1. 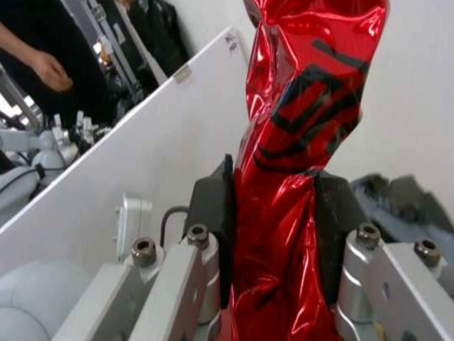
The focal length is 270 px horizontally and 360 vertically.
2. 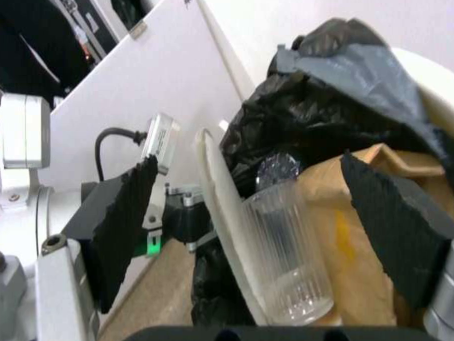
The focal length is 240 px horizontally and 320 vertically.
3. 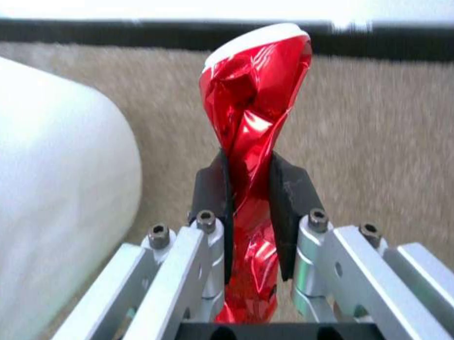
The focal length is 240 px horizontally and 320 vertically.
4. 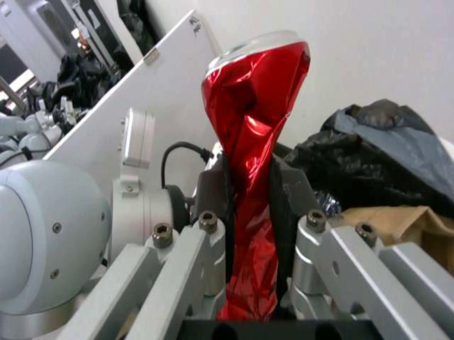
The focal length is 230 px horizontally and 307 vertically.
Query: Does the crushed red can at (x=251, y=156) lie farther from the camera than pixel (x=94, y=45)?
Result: No.
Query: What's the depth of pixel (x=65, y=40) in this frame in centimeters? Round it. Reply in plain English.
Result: The camera is 240 centimeters from pixel (x=65, y=40).
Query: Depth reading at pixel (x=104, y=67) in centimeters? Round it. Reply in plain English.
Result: 203 centimeters.
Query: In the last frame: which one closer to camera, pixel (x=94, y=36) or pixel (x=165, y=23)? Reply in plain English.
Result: I'd say pixel (x=165, y=23).
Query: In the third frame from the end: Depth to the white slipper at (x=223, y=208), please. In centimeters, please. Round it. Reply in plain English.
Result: It's about 20 centimeters away.
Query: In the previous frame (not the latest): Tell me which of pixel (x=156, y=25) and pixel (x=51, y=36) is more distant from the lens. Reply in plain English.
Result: My answer is pixel (x=51, y=36).
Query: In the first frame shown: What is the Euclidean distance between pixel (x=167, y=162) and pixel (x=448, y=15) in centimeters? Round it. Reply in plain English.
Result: Around 60 centimeters.
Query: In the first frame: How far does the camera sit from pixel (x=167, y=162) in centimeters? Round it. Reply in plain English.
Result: 73 centimeters.
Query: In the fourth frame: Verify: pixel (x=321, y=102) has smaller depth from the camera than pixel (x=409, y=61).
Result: No.
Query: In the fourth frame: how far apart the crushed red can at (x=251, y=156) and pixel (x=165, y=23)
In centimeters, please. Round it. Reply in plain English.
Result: About 97 centimeters, straight-line.
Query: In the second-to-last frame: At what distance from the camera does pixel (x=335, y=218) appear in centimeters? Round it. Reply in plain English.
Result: 34 centimeters from the camera.
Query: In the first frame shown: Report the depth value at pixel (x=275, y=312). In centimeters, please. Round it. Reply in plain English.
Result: Pixel (x=275, y=312) sits about 11 centimeters away.
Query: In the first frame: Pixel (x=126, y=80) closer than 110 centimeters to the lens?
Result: No.
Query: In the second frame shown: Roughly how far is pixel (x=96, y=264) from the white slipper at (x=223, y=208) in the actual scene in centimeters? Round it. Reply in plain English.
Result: Just about 13 centimeters.
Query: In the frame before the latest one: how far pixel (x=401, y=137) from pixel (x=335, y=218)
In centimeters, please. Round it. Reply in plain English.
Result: ~13 centimeters
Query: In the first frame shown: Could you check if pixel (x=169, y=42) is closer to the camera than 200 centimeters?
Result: Yes.
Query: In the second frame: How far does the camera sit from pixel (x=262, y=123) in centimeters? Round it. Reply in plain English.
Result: Roughly 23 centimeters.
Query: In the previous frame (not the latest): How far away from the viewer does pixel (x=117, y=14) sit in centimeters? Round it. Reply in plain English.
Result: Roughly 44 centimeters.
